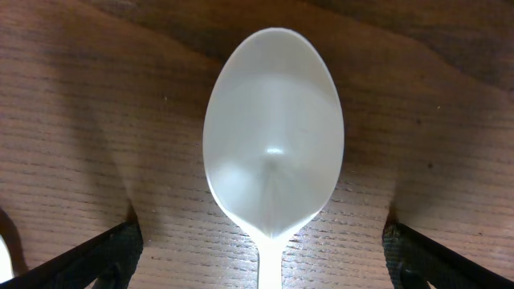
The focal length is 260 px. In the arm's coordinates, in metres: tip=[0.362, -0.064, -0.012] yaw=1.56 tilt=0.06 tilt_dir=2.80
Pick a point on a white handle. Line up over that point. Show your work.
White handle: at (270, 256)
Going straight down, the gripper lands at: (256, 237)
Gap right in the image ≈ 0.005 m
Gap up in the image ≈ -0.008 m
Image right, in the arm's axes = (cos(yaw), sin(yaw)) = (cos(1.56), sin(1.56)) = (0.011, 1.000)
Image up, in the arm's axes = (-sin(yaw), cos(yaw)) = (-1.000, 0.011)
Move = gap right × image right + gap up × image up = 0.005 × (0.011, 1.000) + (-0.008) × (-1.000, 0.011) = (0.008, 0.005) m
New position = tip + move = (0.362, -0.064) + (0.008, 0.005) = (0.370, -0.059) m
Distance to move = √(0.008² + 0.005²) = 0.009 m
Lined up already (within 0.02 m)? 0.009 < 0.02, so yes
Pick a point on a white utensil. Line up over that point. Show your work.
White utensil: at (274, 129)
Going straight down, the gripper lands at: (256, 237)
Gap right in the image ≈ 0.005 m
Gap up in the image ≈ 0.045 m
Image right, in the arm's axes = (cos(yaw), sin(yaw)) = (cos(1.56), sin(1.56)) = (0.011, 1.000)
Image up, in the arm's axes = (-sin(yaw), cos(yaw)) = (-1.000, 0.011)
Move = gap right × image right + gap up × image up = 0.005 × (0.011, 1.000) + 0.045 × (-1.000, 0.011) = (-0.045, 0.005) m
New position = tip + move = (0.362, -0.064) + (-0.045, 0.005) = (0.317, -0.059) m
Distance to move = √((-0.045)² + 0.005²) = 0.045 m
Lined up already (within 0.02 m)? 0.045 ≥ 0.02, so no
